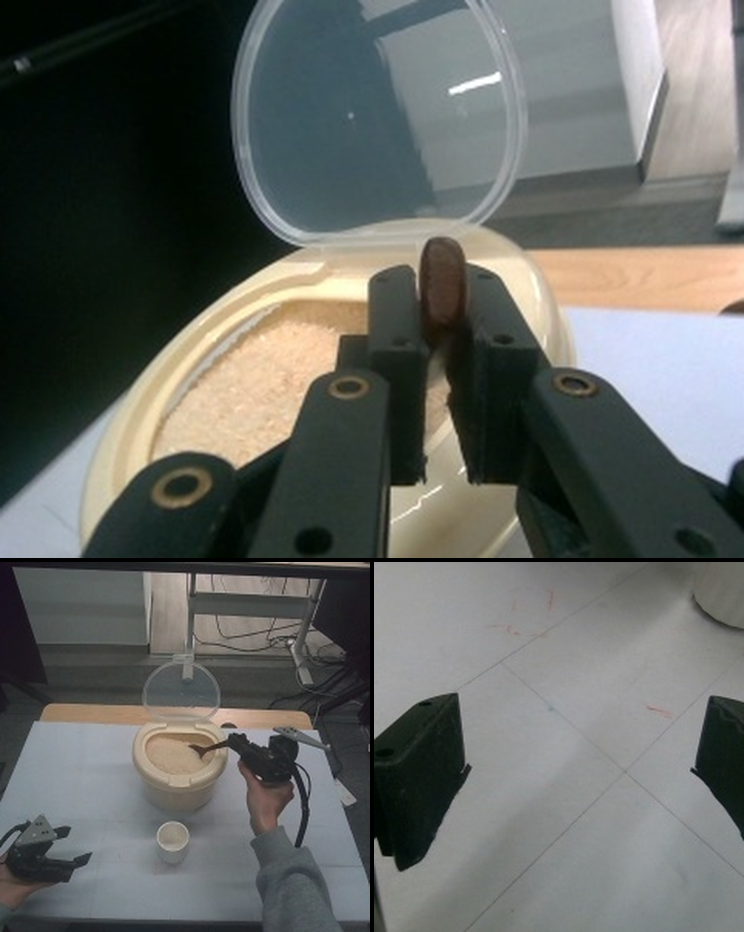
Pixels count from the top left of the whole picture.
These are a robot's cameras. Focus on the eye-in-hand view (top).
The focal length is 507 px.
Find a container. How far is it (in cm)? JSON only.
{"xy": [185, 375], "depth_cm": 23.9}
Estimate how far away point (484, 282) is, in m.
0.10
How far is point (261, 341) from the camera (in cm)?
25.7
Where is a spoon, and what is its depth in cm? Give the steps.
Pixel: (442, 282)
Edges: (442, 238), (442, 341)
Size in pixels = 341 - 238 = 103 px
True size ≈ 2.0 cm
Depth = focal length × true size / size in pixels = 507 × 2.0 / 103 = 9.8 cm
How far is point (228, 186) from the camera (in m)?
1.41
